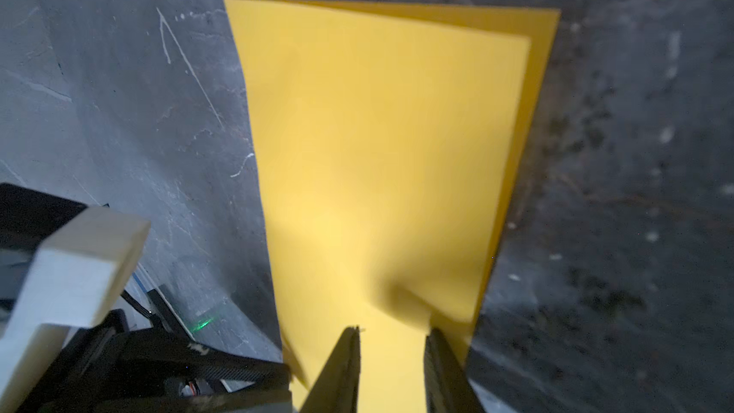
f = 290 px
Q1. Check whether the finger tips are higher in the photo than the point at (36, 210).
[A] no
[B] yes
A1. [A] no

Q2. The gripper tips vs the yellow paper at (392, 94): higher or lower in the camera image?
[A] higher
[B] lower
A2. [B] lower

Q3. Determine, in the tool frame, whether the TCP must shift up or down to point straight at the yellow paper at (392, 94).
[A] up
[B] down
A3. [A] up

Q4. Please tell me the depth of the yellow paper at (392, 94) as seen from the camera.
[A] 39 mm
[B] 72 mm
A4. [B] 72 mm

